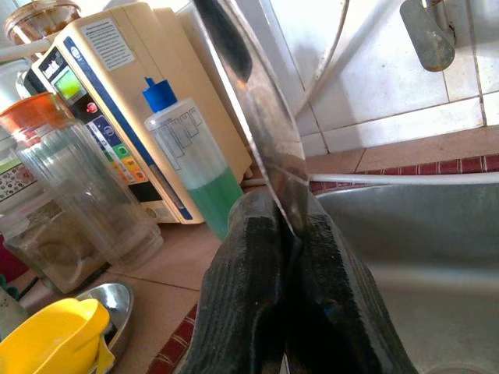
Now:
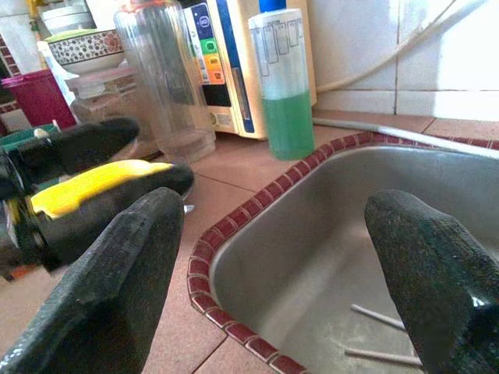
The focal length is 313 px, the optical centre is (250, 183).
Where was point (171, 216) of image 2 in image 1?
on the gripper
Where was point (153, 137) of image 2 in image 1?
[97, 250]
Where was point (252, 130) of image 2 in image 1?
[190, 217]
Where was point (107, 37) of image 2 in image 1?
[19, 171]
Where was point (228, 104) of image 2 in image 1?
[159, 198]
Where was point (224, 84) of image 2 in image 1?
[148, 181]
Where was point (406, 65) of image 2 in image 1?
[321, 108]
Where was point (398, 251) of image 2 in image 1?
on the gripper
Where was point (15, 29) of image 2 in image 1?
out of view
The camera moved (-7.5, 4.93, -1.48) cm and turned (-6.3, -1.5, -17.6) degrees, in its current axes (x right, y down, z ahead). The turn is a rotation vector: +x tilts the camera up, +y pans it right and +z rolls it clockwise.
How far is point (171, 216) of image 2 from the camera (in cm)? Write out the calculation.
In image 1: it moves with the camera, so can't triangulate
Depth by eye ≈ 8.9 cm
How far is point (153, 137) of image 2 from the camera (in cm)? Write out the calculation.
In image 1: (97, 250)
Lens distortion: small
Without the rotation = (97, 250) rotated by (6.3, 1.5, 17.6) degrees = (101, 168)
Parallax in x = 101 - 153 = -52 px
Pixels from centre = 101 - 250 = -149 px
Depth = (focal length * move right - pixels from centre * move ahead) / parallax = (313 * (-7.5) - (-149) * (-1.48)) / (-52) = (-2347.5 - 220.52) / (-52) = -2568.02 / (-52) = 49.4 cm
